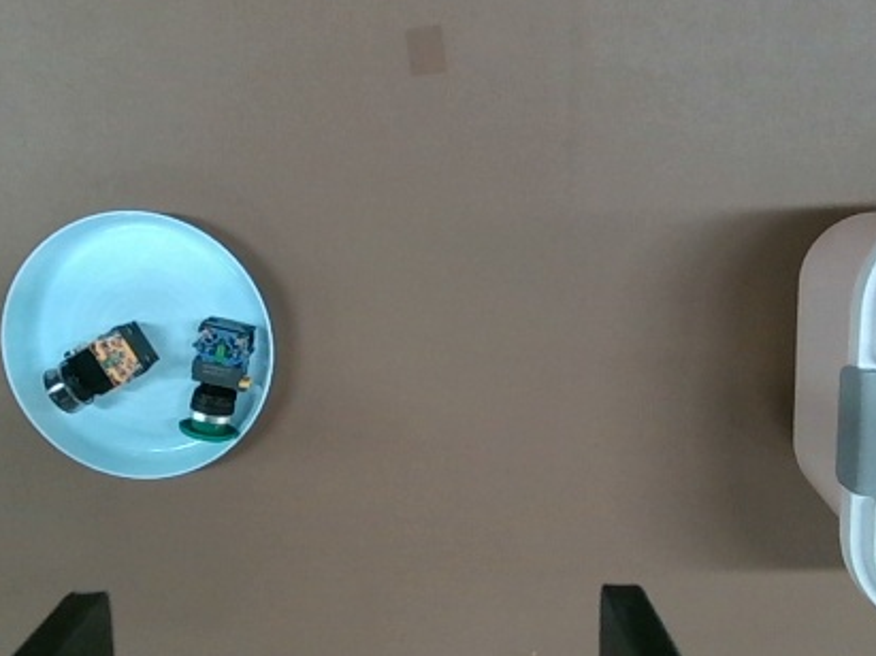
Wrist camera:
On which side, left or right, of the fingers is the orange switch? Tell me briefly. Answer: Confirmed: left.
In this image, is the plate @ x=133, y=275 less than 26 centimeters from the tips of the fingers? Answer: No.
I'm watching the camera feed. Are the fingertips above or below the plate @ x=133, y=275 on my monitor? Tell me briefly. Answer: The fingertips appear below the plate @ x=133, y=275 in the image.
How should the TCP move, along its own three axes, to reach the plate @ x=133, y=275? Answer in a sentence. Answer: It's 18.1 centimeters to the left, 3.9 centimeters up and 40.2 centimeters forward.
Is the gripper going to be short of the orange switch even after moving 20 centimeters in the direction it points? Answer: Yes.
